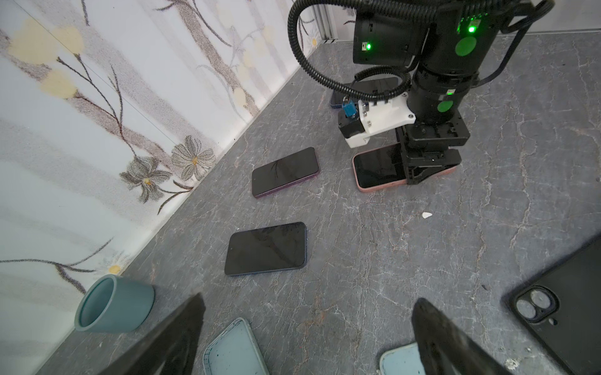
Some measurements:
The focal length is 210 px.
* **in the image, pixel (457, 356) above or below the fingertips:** below
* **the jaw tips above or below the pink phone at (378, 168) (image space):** below
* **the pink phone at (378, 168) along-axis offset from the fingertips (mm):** 267
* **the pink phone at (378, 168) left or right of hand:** right
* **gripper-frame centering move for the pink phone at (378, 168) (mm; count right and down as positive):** 125, 48
